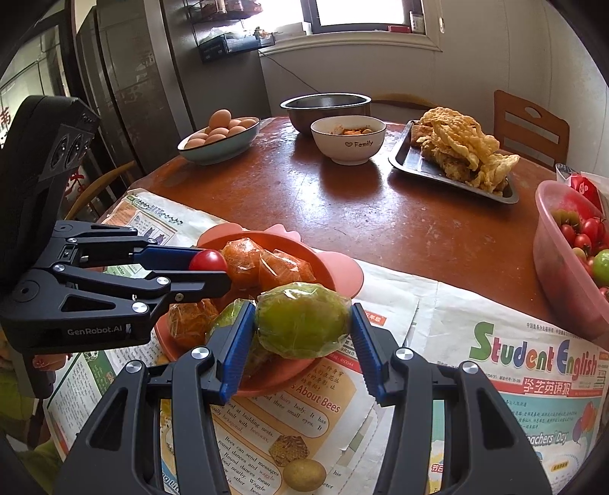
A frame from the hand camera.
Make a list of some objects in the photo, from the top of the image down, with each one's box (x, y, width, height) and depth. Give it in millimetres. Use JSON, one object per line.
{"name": "stainless steel basin", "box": [281, 93, 90, 43], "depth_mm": 370}
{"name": "brown egg", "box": [209, 109, 23, 20], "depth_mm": 423}
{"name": "white ceramic bowl", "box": [311, 115, 75, 50], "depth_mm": 299}
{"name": "light blue bowl", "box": [177, 117, 83, 48], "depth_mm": 390}
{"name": "metal tray", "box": [389, 121, 130, 83], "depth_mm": 333}
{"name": "brown egg", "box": [184, 138, 22, 11], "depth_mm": 402}
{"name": "orange plastic-wrapped fruit", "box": [221, 238, 43, 51], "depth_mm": 175}
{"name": "orange plastic-wrapped fruit", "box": [259, 249, 56, 42], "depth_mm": 160}
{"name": "orange plastic-wrapped fruit", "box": [168, 299, 50, 51], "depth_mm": 145}

